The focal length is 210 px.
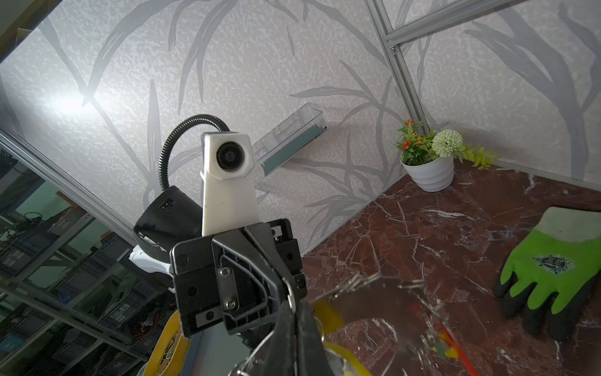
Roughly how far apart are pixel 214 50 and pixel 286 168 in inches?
15.55

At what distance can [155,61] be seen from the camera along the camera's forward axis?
58.8 cm

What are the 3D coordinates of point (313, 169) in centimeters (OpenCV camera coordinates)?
(7.6, -7.0, 78.7)

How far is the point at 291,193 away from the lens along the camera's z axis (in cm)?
80.4

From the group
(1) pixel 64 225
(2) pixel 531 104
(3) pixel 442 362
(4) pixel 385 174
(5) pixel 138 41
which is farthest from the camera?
(1) pixel 64 225

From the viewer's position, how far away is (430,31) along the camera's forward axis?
542mm

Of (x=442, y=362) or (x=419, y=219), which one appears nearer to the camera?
(x=442, y=362)

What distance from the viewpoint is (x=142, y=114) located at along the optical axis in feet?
2.050

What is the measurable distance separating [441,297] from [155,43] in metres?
0.909

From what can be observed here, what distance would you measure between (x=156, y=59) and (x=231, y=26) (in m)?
0.225

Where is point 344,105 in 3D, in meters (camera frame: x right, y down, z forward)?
(0.179, -0.271, 0.726)

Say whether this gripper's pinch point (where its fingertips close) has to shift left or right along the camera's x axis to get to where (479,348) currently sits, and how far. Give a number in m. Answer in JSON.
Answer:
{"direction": "right", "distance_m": 0.320}

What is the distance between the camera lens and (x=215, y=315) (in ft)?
0.534

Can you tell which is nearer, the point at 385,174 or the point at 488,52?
the point at 488,52

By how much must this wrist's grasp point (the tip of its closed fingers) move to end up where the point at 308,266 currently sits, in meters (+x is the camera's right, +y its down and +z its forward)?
(0.056, 0.202, 0.653)

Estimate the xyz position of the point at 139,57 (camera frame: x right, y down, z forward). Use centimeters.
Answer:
(-41.9, -33.8, 57.8)

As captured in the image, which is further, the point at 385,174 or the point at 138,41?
the point at 385,174

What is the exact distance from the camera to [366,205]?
2.596 ft

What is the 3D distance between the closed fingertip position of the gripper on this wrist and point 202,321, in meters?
0.101

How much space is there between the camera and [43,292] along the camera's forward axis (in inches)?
77.20

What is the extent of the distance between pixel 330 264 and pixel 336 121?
456mm

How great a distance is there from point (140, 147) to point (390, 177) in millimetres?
892

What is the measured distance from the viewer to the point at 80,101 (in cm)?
58.6

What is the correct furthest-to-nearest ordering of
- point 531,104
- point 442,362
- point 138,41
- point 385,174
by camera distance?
point 385,174
point 138,41
point 531,104
point 442,362

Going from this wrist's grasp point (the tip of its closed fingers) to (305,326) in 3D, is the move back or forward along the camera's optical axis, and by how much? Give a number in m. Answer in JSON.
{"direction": "back", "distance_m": 0.020}

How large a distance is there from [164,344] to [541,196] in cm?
125.0

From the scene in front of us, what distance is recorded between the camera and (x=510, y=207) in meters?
0.482
